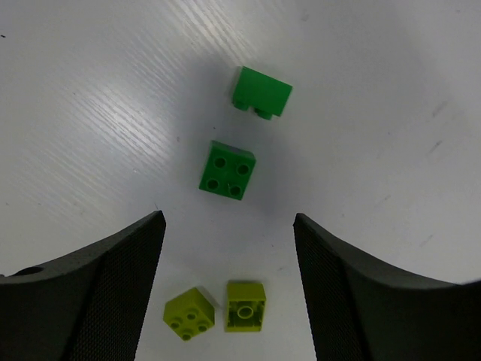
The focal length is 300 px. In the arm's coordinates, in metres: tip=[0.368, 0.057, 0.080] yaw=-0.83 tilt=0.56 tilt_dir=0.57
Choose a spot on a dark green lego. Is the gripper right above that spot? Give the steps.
Dark green lego: at (258, 90)
Going straight down, the gripper lands at: (222, 182)
Offset right in the image: about 0.021 m
Offset up in the image: about 0.060 m
Image right, in the arm's axes = (cos(yaw), sin(yaw)) = (cos(-0.83), sin(-0.83)) = (0.675, -0.738)
Image up, in the arm's axes = (-sin(yaw), cos(yaw)) = (0.738, 0.675)
Move = offset right * image right + offset up * image up = 0.021 * (0.675, -0.738) + 0.060 * (0.738, 0.675) = (0.058, 0.025) m
Target = tip + move = (0.368, 0.057) + (0.058, 0.025) = (0.426, 0.082) m
Distance to move = sqrt(0.058^2 + 0.025^2) = 0.063 m
Lined up (within 0.02 m)? 0.063 >= 0.02, so no
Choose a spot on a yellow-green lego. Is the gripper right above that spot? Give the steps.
Yellow-green lego: at (189, 315)
Going straight down, the gripper lands at: (222, 182)
Offset right in the image: about -0.027 m
Offset up in the image: about -0.117 m
Image right, in the arm's axes = (cos(yaw), sin(yaw)) = (cos(-0.83), sin(-0.83)) = (0.675, -0.738)
Image up, in the arm's axes = (-sin(yaw), cos(yaw)) = (0.738, 0.675)
Move = offset right * image right + offset up * image up = -0.027 * (0.675, -0.738) + (-0.117) * (0.738, 0.675) = (-0.105, -0.059) m
Target = tip + move = (0.368, 0.057) + (-0.105, -0.059) = (0.263, -0.002) m
Distance to move = sqrt((-0.105)^2 + (-0.059)^2) = 0.120 m
Lined up (within 0.02 m)? 0.120 >= 0.02, so no
